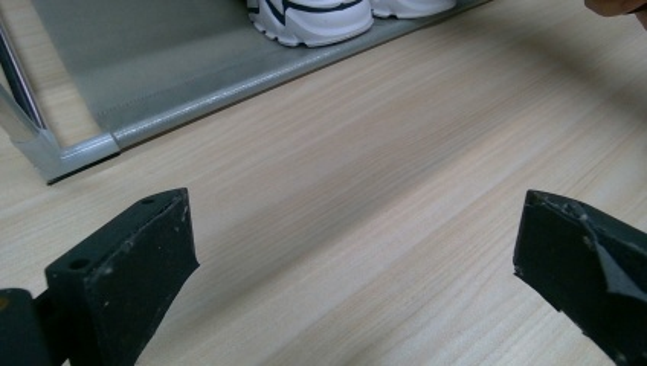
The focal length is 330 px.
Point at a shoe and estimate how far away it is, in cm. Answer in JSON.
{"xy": [315, 23], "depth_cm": 21.8}
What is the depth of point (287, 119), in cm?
20.3
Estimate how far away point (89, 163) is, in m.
0.170
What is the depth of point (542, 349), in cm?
14.5
